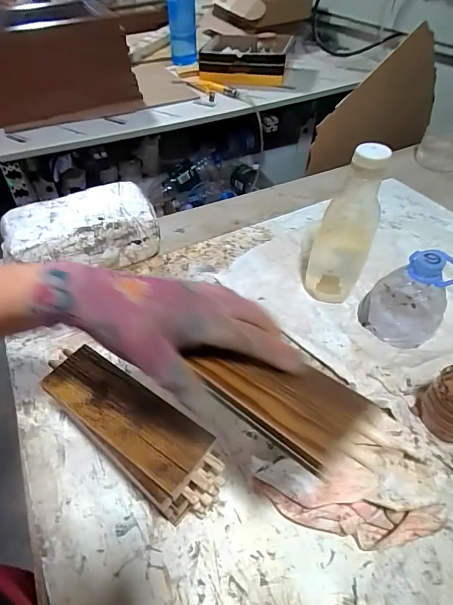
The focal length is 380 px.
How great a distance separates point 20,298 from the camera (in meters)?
0.237

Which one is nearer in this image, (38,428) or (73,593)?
(73,593)

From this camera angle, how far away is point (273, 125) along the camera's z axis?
4.406ft

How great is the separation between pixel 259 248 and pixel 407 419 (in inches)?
14.19

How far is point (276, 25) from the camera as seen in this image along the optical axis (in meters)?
1.514

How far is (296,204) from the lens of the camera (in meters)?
0.801

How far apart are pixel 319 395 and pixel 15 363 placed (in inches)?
16.97

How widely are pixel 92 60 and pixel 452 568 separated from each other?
4.788 feet

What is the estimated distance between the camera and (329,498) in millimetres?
368

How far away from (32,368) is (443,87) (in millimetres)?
1402

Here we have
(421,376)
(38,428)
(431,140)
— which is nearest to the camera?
(38,428)

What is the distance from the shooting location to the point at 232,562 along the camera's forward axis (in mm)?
358

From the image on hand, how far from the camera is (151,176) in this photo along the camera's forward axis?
1669mm

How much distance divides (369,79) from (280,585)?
1152mm

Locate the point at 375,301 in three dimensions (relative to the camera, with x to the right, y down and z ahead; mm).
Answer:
(214, -1, 579)

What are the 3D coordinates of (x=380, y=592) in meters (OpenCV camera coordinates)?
(0.138, 0.264, 0.355)

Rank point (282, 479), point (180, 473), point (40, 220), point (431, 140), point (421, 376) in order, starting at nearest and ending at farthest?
1. point (180, 473)
2. point (282, 479)
3. point (421, 376)
4. point (40, 220)
5. point (431, 140)

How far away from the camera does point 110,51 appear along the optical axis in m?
1.161

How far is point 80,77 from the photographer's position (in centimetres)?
118.5

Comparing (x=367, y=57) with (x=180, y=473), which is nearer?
(x=180, y=473)

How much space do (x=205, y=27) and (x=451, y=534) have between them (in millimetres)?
2140

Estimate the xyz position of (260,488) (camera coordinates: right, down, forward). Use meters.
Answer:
(0.034, 0.197, 0.401)

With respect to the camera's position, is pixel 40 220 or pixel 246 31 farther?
pixel 246 31
